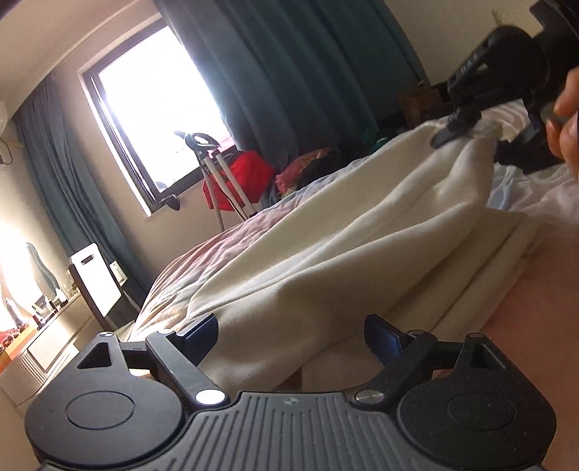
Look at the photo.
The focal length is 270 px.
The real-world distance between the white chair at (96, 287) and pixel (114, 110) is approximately 1.38 meters.
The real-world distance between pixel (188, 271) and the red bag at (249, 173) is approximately 0.92 meters.
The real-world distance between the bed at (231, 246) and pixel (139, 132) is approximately 1.67 meters.
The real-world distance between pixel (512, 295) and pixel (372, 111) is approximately 1.88 meters.
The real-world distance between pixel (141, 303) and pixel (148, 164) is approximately 1.03 meters.
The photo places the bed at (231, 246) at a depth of 0.65 meters.
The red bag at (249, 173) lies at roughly 1.45 meters from the camera.
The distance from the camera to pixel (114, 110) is 1.63 meters.
